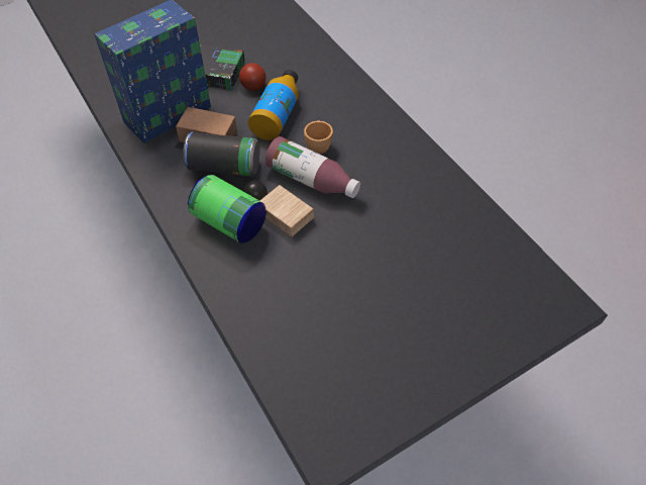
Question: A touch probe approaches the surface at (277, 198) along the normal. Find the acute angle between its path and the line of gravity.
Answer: 0 degrees

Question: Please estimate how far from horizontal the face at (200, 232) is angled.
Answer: 0 degrees

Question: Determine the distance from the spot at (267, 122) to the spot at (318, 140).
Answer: 0.100 m

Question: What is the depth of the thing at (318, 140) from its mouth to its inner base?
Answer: 0.035 m

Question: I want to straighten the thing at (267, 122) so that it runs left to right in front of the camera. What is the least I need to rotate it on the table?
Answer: 72 degrees

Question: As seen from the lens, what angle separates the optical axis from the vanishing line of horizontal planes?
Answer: 54 degrees

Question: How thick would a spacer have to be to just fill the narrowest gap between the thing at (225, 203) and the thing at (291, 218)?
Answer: 0.006 m

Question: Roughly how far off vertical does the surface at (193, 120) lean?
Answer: 90 degrees

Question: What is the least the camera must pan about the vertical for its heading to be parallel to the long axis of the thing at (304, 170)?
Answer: 58 degrees

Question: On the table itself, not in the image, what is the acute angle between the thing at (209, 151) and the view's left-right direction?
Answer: 8 degrees

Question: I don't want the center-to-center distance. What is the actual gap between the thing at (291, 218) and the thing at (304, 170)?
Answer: 0.028 m

